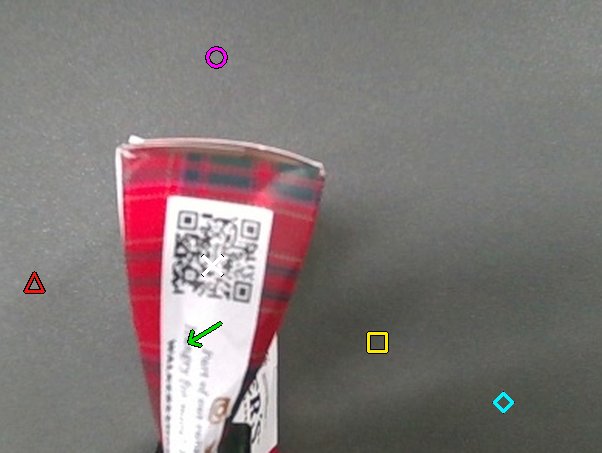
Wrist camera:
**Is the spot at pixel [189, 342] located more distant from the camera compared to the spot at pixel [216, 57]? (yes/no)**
No

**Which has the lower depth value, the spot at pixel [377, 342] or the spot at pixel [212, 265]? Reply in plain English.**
Looking at the spot at pixel [377, 342] and the spot at pixel [212, 265], what sits nearer the lens is the spot at pixel [212, 265].

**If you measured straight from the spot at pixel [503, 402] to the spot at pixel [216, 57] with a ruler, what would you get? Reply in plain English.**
Straight-line distance, the spot at pixel [503, 402] to the spot at pixel [216, 57]: 15.8 cm.

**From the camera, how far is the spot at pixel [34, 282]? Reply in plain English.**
The camera's distance to the spot at pixel [34, 282] comes out to 20.2 cm.

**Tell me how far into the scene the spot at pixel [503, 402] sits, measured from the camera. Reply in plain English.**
By my estimate, the spot at pixel [503, 402] is 21.6 cm from the camera.

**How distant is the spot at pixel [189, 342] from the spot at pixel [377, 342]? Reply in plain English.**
Taking depth into account, the spot at pixel [377, 342] and the spot at pixel [189, 342] are 11.4 cm apart.

